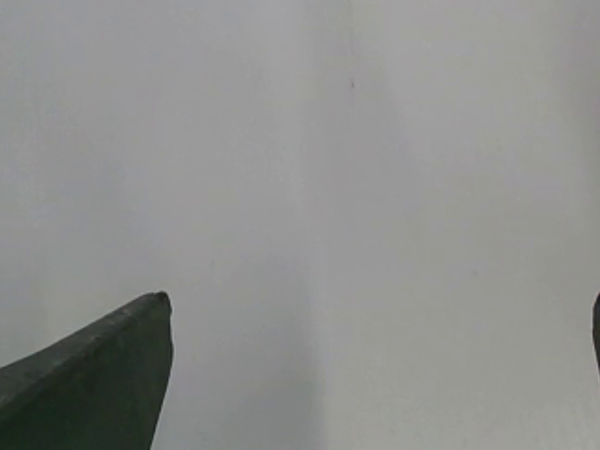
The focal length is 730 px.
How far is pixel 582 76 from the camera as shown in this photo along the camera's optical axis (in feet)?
0.95

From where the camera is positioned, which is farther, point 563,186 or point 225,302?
point 563,186

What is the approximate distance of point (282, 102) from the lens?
277mm

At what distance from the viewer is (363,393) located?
23.7 cm

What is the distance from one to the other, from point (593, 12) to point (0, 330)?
26.3 cm

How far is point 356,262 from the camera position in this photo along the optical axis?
0.26 m

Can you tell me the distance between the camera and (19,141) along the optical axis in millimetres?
266

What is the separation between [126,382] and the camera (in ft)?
0.42

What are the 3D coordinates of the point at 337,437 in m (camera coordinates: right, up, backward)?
(0.013, -0.068, -0.232)

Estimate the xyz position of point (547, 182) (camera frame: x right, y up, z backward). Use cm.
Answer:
(9.6, 1.6, -27.0)

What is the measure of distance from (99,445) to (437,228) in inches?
6.61

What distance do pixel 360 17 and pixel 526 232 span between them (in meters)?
0.11

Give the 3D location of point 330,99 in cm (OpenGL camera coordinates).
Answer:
(1.2, 4.8, -27.9)

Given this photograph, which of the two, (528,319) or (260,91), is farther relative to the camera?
(260,91)

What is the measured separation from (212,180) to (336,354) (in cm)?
7.6

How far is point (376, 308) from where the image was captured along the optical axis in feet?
0.82

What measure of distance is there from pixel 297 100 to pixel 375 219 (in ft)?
0.18

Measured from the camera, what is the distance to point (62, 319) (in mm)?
243

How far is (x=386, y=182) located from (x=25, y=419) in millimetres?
188

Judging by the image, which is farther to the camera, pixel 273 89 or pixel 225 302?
pixel 273 89

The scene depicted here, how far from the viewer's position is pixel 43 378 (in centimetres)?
10.5
